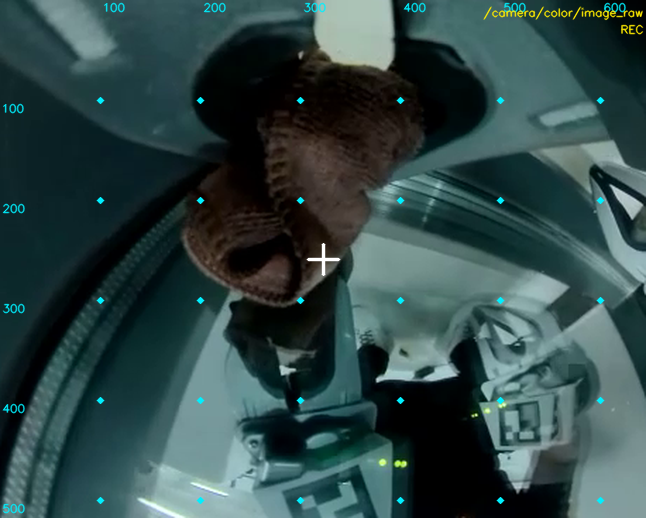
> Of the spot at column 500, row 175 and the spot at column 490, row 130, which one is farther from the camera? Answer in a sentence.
Checking the spot at column 490, row 130 against the spot at column 500, row 175, the farther from the camera turns out to be the spot at column 500, row 175.
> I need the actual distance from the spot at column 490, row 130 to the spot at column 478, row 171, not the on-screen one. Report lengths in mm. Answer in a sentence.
A straight line from the spot at column 490, row 130 to the spot at column 478, row 171 would be 246 mm long.
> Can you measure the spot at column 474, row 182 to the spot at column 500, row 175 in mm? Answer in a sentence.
The actual distance between the spot at column 474, row 182 and the spot at column 500, row 175 is close to 40 mm.
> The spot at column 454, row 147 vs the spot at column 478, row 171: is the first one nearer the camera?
Yes.
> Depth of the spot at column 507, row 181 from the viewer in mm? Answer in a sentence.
The camera depth at the spot at column 507, row 181 is 230 mm.
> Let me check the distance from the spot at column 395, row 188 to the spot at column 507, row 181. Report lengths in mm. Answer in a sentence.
Measured in 3D, the distance from the spot at column 395, row 188 to the spot at column 507, row 181 is 159 mm.
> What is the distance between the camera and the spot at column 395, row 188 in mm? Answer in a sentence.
The spot at column 395, row 188 lies at roughly 261 mm from the camera.
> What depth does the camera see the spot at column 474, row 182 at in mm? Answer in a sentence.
From the look of it, the spot at column 474, row 182 is 240 mm from the camera.
